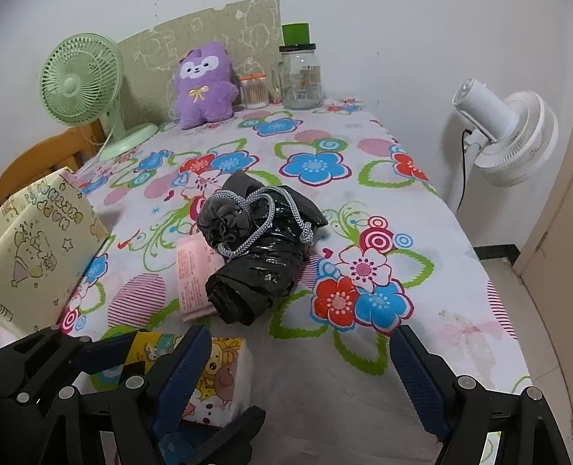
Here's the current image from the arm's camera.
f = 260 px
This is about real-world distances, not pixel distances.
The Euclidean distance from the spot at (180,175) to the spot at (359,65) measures 510 mm.
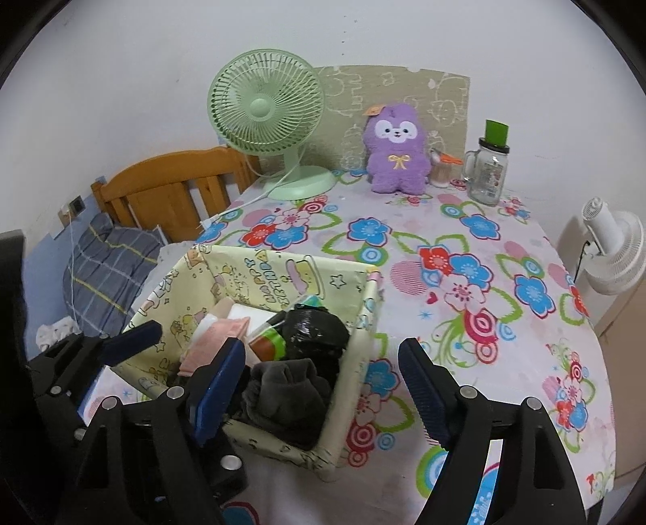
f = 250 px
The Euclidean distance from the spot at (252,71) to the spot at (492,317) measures 513 mm.
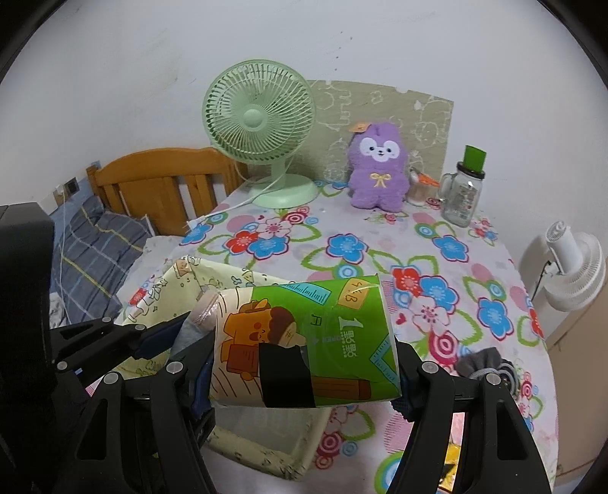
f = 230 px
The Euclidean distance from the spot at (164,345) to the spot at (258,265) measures 253 mm.
